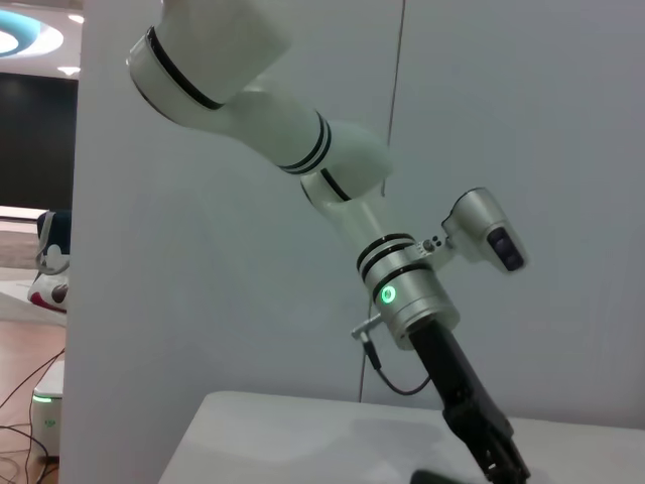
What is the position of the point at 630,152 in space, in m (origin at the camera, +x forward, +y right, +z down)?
(0.761, 0.372, -0.113)

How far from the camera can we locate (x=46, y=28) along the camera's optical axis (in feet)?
15.64

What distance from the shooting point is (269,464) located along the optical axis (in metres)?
0.60

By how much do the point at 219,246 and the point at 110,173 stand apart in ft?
0.52

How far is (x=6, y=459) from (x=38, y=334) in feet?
4.29

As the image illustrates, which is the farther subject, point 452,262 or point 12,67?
point 12,67

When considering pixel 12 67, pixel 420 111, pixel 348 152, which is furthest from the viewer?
pixel 12 67

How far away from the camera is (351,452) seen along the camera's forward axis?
2.122ft

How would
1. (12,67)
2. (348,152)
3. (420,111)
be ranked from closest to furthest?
(348,152), (420,111), (12,67)

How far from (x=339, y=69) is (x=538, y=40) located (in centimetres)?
24.1

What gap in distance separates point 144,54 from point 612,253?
62.7cm

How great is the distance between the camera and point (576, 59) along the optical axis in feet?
2.44

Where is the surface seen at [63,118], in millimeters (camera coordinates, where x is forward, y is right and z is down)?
(4962, -2137, -1010)

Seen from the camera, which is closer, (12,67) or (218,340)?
(218,340)

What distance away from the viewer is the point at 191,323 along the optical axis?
789 millimetres

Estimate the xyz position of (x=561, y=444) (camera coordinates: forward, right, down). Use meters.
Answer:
(0.720, 0.272, 0.234)

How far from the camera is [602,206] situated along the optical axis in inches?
30.35

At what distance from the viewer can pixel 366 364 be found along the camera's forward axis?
0.80 meters

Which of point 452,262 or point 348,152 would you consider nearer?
point 348,152

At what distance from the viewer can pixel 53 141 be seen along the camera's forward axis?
500.3 centimetres

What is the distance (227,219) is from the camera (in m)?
0.77

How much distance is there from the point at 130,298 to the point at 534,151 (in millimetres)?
541

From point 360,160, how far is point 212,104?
17.9cm
